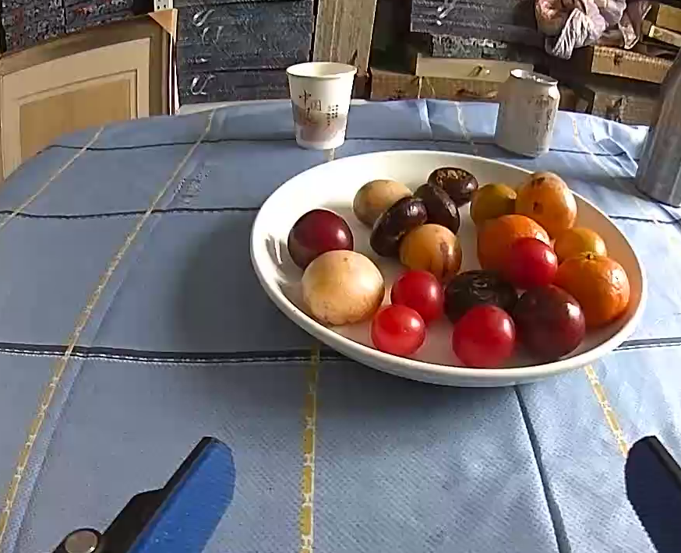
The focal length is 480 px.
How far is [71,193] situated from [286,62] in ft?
3.23

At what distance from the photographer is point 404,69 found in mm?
1305

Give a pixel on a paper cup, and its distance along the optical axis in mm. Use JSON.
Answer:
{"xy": [321, 104], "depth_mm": 466}

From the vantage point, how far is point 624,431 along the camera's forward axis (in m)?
0.21

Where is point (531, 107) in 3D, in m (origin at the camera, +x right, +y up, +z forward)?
(0.196, 0.184, 0.459)

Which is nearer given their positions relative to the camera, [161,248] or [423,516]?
[423,516]

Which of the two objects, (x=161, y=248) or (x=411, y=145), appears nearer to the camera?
(x=161, y=248)

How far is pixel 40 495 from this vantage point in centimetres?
18.5

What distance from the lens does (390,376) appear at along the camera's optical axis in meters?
0.25

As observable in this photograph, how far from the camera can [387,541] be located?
0.17m

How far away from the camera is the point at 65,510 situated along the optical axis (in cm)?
18.1

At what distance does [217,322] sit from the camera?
0.930ft

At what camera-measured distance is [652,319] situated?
0.28m

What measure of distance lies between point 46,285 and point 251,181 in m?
0.21

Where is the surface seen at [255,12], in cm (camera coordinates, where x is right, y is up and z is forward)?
(-26.3, 72.4, 116.9)

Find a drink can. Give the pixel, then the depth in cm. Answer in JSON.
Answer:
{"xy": [527, 114], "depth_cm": 46.4}

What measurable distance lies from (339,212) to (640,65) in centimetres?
124.9

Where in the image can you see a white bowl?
(273, 256)

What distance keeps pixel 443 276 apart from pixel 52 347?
0.25 m
